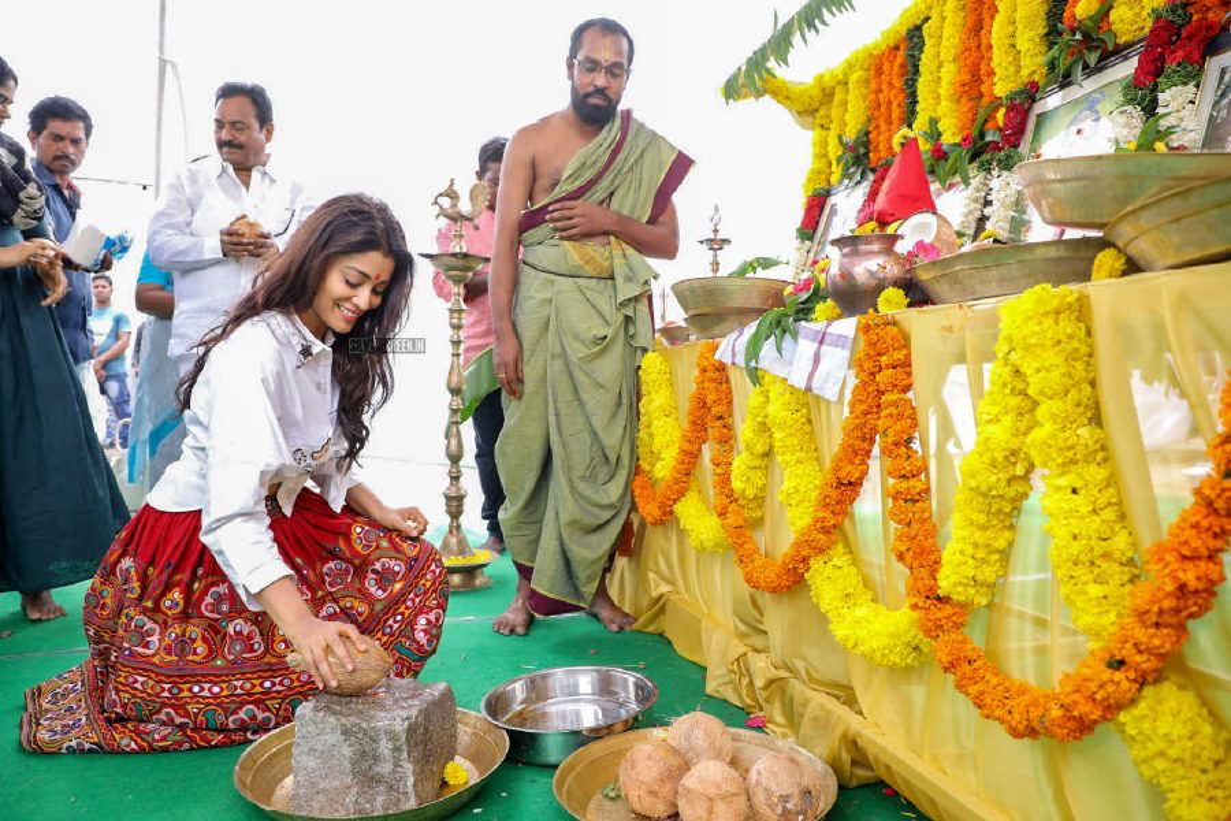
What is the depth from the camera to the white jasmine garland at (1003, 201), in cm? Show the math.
Edges: (1008, 170), (1004, 240)
Physical span parallel to the image plane ~ 26.1 cm
Apparent span = sqrt((1008 - 1004)**2 + (240 - 170)**2) = 70 px
Focal length ~ 870 px
Depth = focal length * physical span / apparent span = 870 * 26.1 / 70 = 324.4 cm
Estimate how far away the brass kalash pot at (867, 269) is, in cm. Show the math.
Edges: (866, 233), (866, 313)
Physical span parallel to the image plane ~ 20.1 cm
Apparent span = 313 - 233 = 80 px
Depth = focal length * physical span / apparent span = 870 * 20.1 / 80 = 218.6 cm
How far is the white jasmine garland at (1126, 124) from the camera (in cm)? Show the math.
Edges: (1125, 104), (1125, 149)
Physical span parallel to the image plane ~ 14.2 cm
Apparent span = 149 - 104 = 45 px
Depth = focal length * physical span / apparent span = 870 * 14.2 / 45 = 274.5 cm
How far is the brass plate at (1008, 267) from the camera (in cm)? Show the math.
Edges: (910, 275), (1107, 245)
Physical span parallel to the image plane ~ 38.5 cm
Apparent span = sqrt((1107 - 910)**2 + (275 - 245)**2) = 199 px
Depth = focal length * physical span / apparent span = 870 * 38.5 / 199 = 168.3 cm
